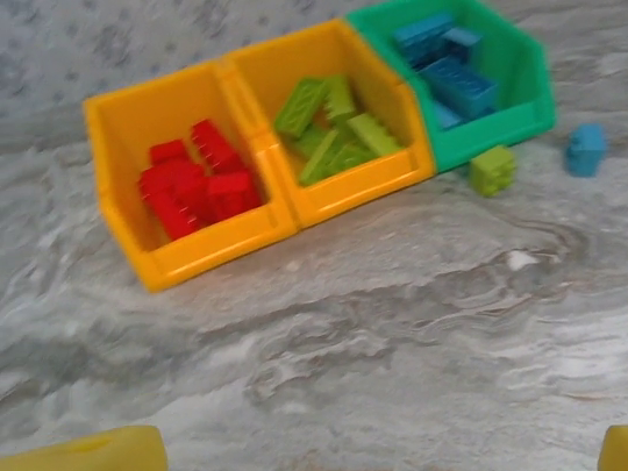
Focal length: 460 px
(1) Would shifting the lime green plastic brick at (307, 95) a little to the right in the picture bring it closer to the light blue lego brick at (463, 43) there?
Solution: Yes.
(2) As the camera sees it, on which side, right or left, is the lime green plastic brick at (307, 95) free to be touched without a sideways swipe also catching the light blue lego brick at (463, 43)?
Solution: Left.
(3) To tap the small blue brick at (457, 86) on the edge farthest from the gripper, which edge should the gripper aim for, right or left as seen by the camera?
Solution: Right.
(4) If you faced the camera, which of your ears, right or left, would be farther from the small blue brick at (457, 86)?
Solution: Right.
